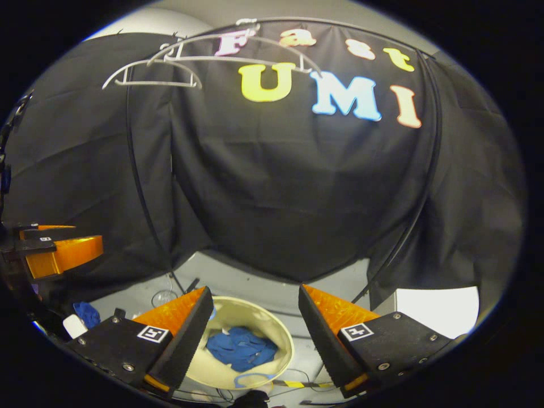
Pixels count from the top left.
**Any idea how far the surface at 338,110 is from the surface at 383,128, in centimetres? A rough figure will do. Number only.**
25

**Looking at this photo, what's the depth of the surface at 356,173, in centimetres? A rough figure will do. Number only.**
82

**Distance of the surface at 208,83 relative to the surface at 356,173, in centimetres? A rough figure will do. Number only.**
98

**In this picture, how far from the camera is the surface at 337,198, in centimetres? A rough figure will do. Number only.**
89

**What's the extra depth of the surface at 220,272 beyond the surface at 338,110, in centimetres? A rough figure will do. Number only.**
55

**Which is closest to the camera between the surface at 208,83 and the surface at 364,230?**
surface at 208,83

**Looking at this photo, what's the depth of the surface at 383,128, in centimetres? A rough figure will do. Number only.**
71

